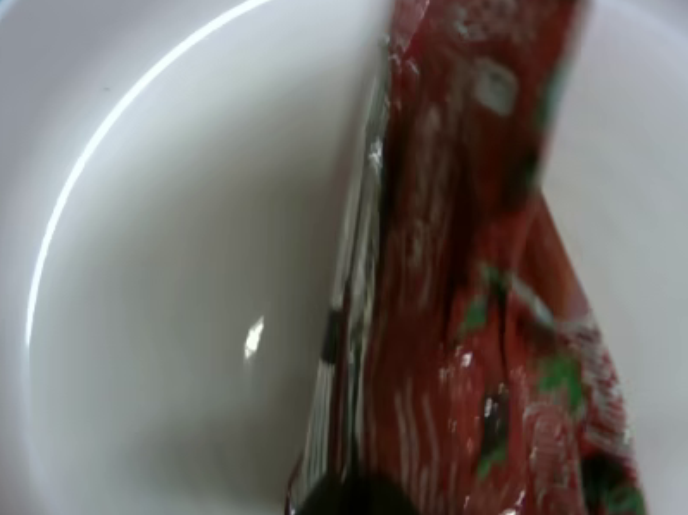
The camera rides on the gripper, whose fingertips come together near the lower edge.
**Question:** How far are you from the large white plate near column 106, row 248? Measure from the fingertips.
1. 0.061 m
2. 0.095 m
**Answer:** 1

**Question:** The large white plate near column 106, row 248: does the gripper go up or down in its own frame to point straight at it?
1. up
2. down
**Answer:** 1

